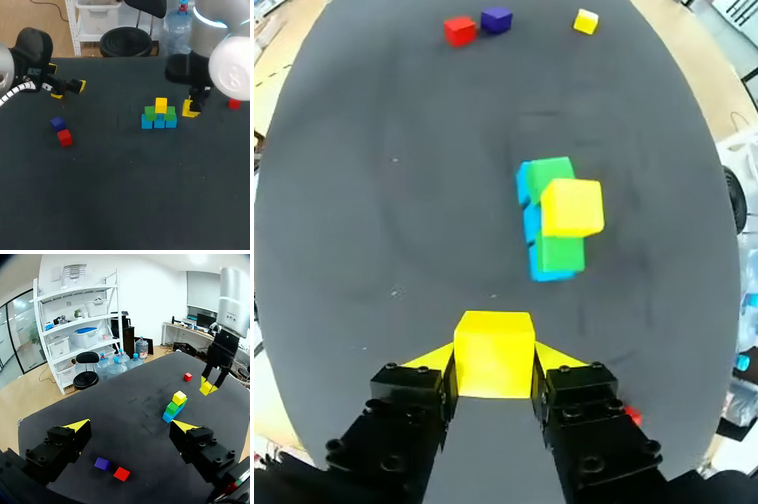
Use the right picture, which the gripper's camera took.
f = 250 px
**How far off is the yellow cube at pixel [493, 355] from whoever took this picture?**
9.2 cm or so.

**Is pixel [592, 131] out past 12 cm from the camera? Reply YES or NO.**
YES

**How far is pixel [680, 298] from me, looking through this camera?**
Approximately 23.7 cm.

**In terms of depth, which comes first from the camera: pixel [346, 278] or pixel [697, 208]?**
It's pixel [346, 278].

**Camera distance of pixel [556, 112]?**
23.4 cm.

